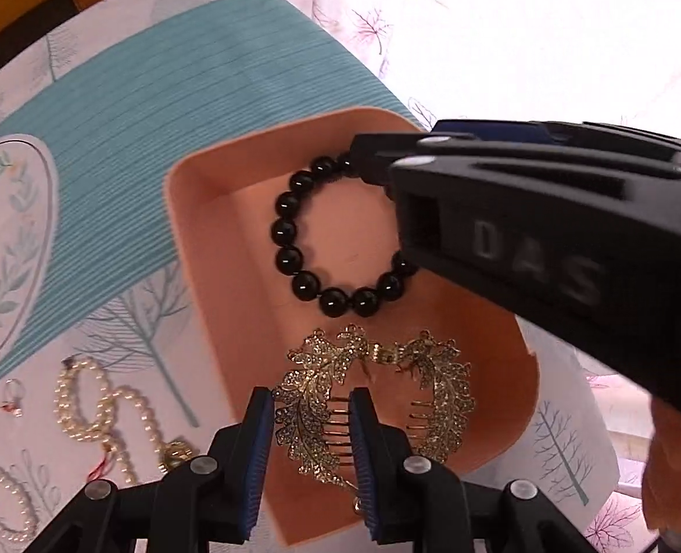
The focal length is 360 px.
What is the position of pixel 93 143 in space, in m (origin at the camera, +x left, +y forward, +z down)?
(0.154, 0.176, -0.088)

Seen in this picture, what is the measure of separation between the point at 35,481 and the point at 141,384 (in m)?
0.110

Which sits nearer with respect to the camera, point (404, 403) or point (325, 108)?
point (404, 403)

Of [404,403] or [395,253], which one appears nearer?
[404,403]

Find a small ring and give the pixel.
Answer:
[12, 397]

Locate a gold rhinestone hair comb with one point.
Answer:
(374, 400)

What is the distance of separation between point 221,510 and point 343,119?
0.482 feet

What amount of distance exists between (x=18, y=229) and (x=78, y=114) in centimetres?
8.9

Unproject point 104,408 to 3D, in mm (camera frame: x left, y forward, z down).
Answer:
(120, 145, 66)

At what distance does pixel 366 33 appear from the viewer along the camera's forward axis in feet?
1.385

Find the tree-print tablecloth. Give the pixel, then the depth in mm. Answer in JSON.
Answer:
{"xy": [147, 313], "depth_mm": 159}

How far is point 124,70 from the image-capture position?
19.0 cm

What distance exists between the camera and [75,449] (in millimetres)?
136

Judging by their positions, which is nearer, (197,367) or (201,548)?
(201,548)

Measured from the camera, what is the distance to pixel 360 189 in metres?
0.180

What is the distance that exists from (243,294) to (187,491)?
10.0 cm

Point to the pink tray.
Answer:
(205, 261)

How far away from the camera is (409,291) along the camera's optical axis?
16.7 cm

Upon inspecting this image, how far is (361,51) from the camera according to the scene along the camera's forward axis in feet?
1.475

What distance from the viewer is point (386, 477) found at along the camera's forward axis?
0.073 metres

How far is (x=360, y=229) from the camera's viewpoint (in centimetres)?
17.5
